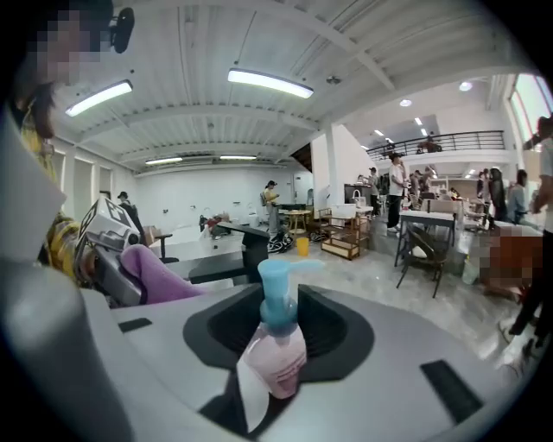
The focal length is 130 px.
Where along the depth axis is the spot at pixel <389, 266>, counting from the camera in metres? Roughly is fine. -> 1.5 metres
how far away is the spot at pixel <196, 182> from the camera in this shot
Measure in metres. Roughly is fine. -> 4.6 metres
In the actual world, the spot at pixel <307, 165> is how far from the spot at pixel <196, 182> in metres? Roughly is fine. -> 4.5 metres
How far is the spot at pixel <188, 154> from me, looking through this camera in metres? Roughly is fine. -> 3.7 metres
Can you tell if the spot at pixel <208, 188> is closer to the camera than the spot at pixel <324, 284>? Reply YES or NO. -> NO
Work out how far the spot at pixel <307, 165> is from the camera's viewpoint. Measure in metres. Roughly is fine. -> 5.0 metres
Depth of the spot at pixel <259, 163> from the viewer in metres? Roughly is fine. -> 5.3 metres
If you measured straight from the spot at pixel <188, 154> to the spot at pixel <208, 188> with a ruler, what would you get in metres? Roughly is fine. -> 1.5 metres
